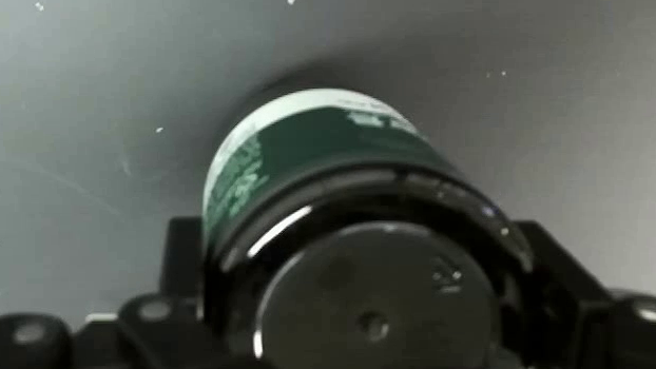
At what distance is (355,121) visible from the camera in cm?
16.6

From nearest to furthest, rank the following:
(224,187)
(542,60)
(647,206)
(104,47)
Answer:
1. (224,187)
2. (104,47)
3. (542,60)
4. (647,206)

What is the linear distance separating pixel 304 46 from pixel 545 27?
0.258ft

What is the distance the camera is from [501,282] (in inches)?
5.60

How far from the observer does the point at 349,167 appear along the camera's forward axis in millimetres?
138

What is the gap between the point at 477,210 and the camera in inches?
5.47

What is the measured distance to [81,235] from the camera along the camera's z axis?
26.1cm

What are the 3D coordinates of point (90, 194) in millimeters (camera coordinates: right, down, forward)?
(-81, 3, 256)

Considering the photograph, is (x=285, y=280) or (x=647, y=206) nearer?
(x=285, y=280)

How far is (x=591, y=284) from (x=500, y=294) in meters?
0.015

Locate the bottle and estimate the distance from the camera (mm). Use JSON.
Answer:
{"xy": [339, 140], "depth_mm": 153}

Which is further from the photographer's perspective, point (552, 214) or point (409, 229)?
point (552, 214)

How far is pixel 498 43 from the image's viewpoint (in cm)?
26.3

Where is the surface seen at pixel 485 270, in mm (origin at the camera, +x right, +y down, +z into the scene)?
(27, 15, 140)

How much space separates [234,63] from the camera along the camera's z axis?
0.251m

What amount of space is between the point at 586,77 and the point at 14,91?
19.0cm

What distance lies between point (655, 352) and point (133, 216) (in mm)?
185

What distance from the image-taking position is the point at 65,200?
10.07 inches
